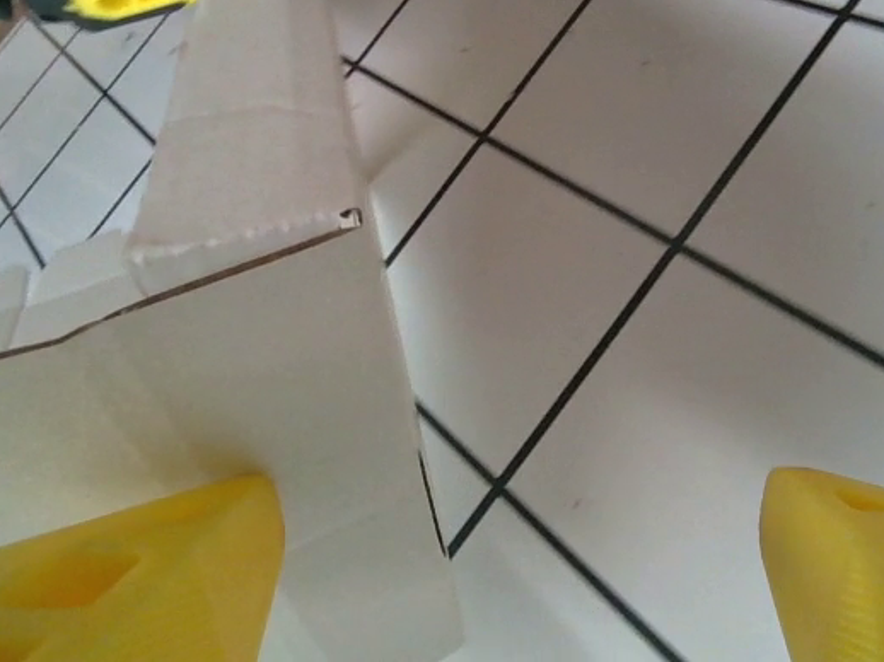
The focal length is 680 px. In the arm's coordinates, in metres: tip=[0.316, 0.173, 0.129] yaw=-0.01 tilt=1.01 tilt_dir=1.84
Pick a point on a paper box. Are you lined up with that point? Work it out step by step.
Paper box: pixel (209, 345)
Going straight down, the gripper lands at: (689, 560)
Gap right in the picture ≈ -0.017 m
Gap up in the picture ≈ 0.013 m
Picture right, in the arm's axes = (cos(yaw), sin(yaw)) = (cos(-0.01), sin(-0.01)) = (1.000, -0.010)
Picture up, in the arm's axes = (-sin(yaw), cos(yaw)) = (0.010, 1.000)
Move = gap right × picture right + gap up × picture up = -0.017 × (1.000, -0.010) + 0.013 × (0.010, 1.000) = (-0.017, 0.013) m
New position = tip + move = (0.316, 0.173) + (-0.017, 0.013) = (0.299, 0.186) m
Length of the move = √((-0.017)² + 0.013²) = 0.021 m
Lined up (within 0.02 m)? 0.021 ≥ 0.02, so no
